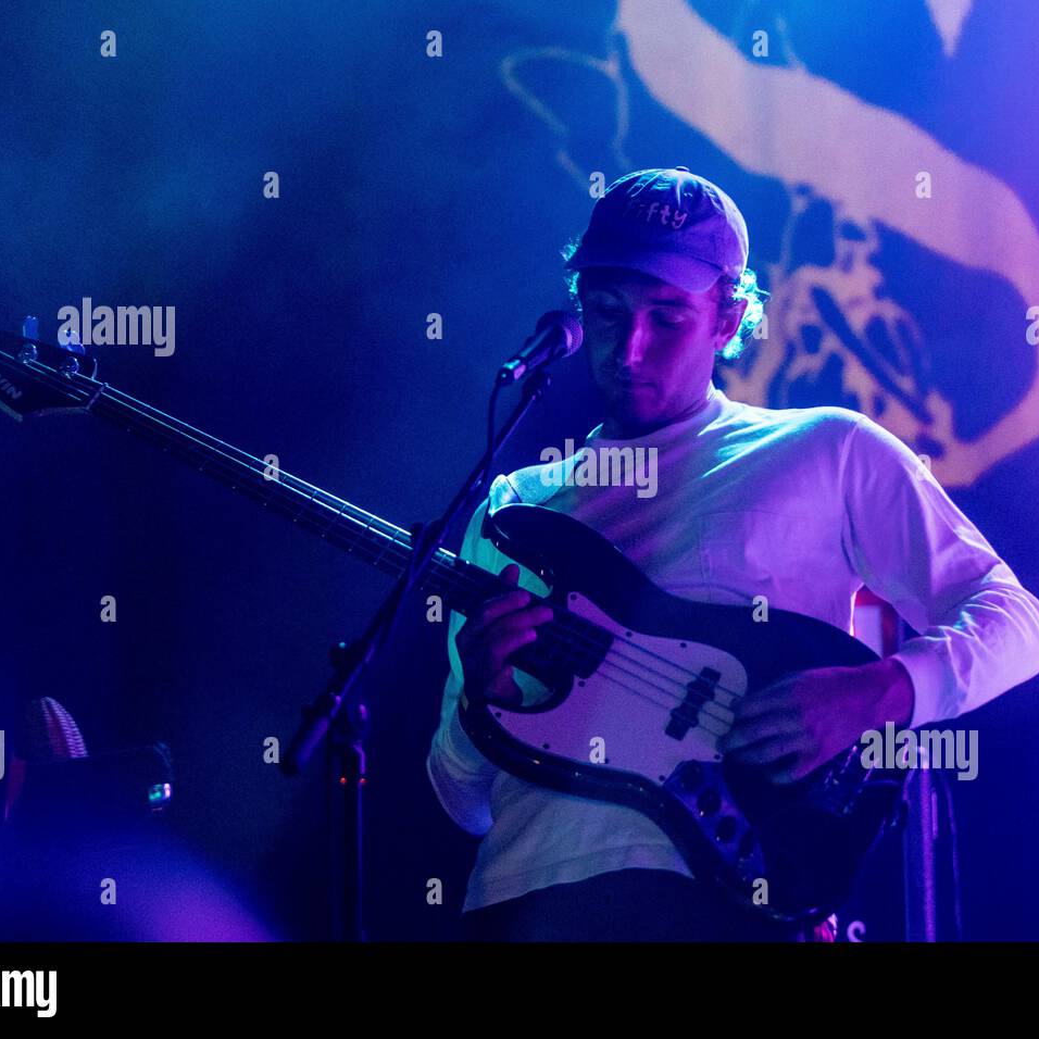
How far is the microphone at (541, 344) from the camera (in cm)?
479.2
